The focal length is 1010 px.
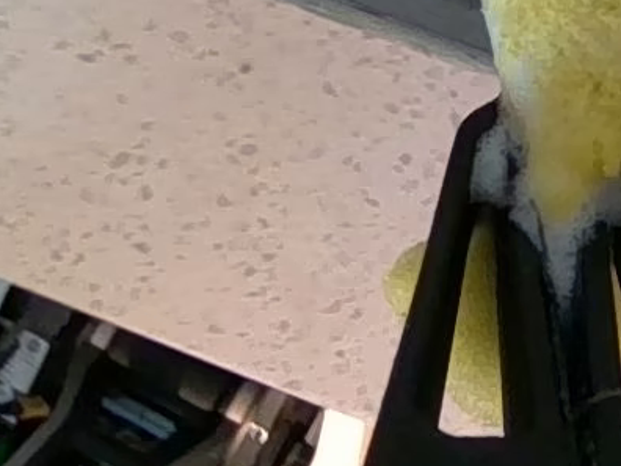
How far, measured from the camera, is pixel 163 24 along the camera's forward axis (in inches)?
10.61

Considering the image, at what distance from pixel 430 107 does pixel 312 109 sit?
31 mm

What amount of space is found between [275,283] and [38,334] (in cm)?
92.3

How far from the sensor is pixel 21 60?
0.924ft

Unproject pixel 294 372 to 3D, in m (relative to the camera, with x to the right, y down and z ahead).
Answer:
(-0.004, 0.038, 0.281)

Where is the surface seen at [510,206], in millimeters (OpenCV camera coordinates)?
(22, -3, 109)

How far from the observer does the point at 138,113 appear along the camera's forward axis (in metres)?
0.276

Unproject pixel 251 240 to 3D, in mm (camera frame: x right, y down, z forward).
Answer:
(-15, 2, 276)

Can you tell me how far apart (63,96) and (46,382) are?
0.913m

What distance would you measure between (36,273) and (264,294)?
6.6 centimetres

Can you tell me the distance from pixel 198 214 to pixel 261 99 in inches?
1.42

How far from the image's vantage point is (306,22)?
26.0 cm

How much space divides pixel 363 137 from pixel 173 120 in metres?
0.052

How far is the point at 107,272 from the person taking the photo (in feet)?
0.947

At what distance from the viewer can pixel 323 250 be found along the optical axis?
27.1cm

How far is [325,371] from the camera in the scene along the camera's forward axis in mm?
278

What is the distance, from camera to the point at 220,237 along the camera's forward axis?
10.94 inches

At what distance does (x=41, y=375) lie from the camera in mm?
1154
